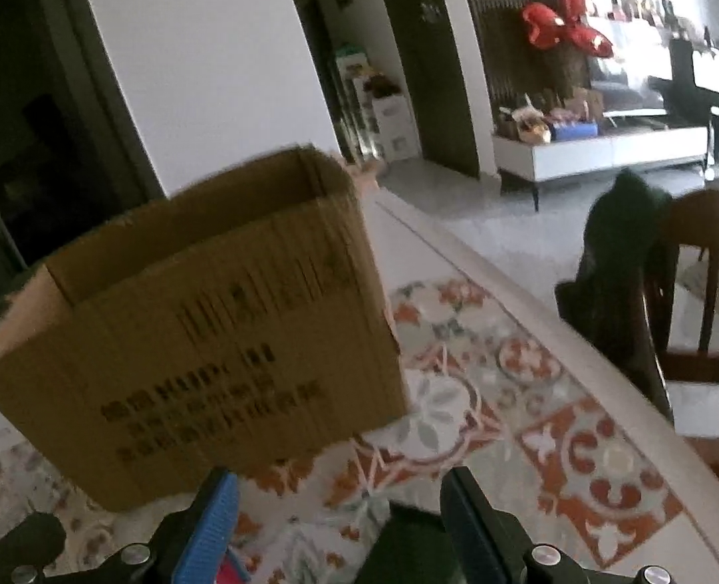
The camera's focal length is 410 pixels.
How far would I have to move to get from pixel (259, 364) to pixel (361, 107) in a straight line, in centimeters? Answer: 366.6 cm.
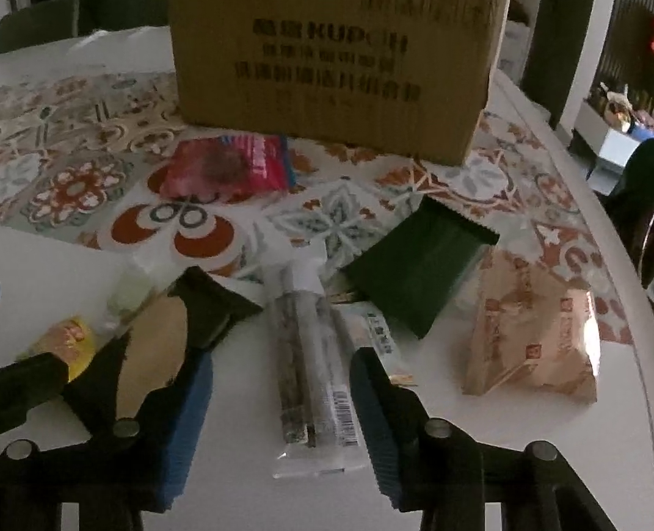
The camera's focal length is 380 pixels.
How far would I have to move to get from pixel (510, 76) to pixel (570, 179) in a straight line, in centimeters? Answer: 335.8 cm.
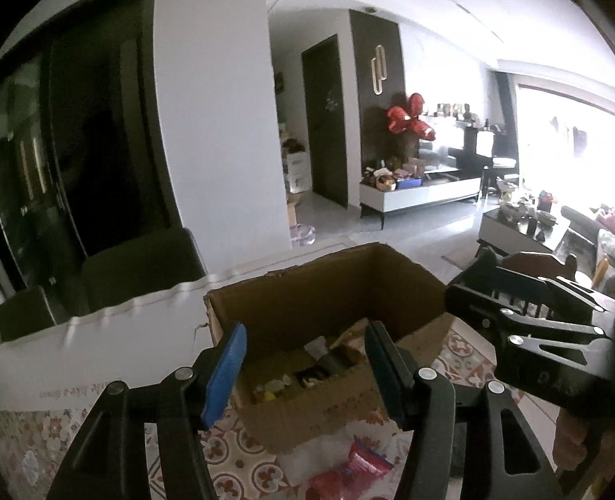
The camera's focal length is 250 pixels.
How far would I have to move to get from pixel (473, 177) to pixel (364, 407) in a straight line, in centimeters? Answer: 355.5 cm.
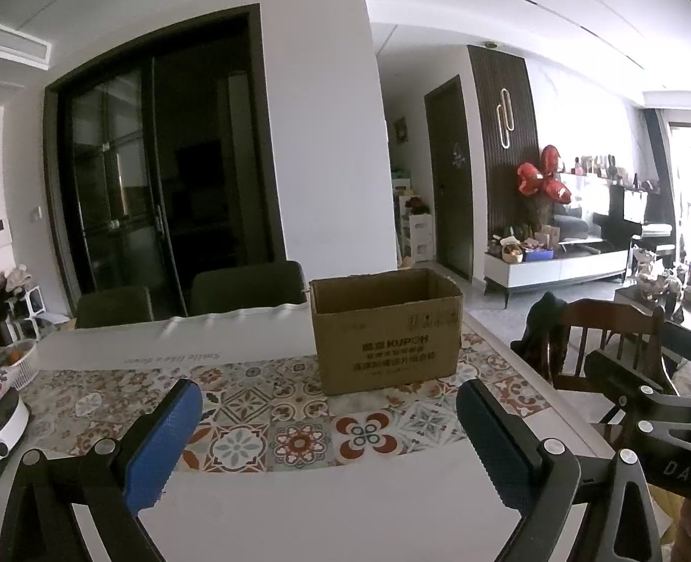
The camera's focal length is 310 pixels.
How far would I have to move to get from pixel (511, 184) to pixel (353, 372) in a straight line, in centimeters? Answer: 264.1 cm.
